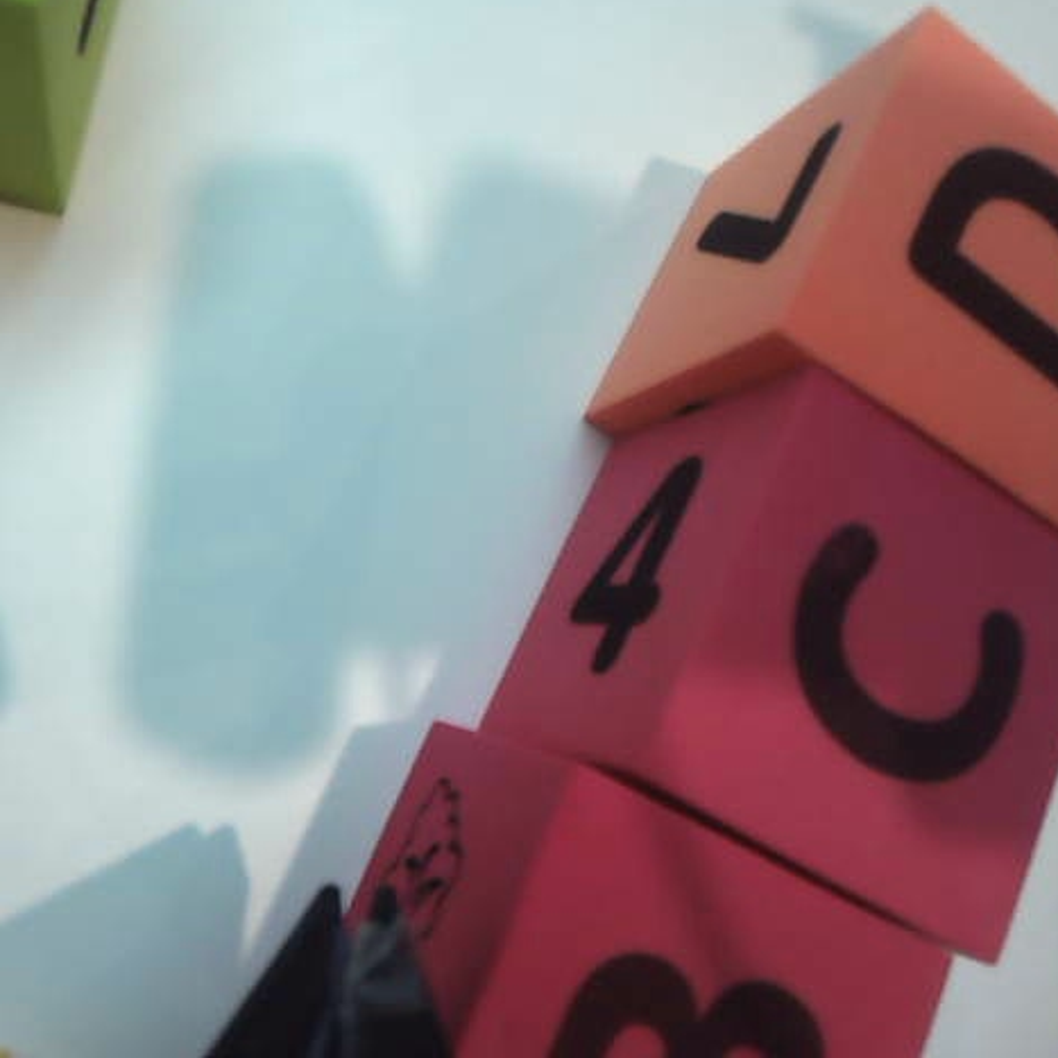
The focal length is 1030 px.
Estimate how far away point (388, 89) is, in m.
0.15
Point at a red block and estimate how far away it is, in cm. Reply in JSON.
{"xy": [803, 626], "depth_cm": 10.9}
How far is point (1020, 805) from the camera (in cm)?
11.8
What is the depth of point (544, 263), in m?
0.16
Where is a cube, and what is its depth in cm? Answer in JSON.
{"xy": [923, 236], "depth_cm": 12.0}
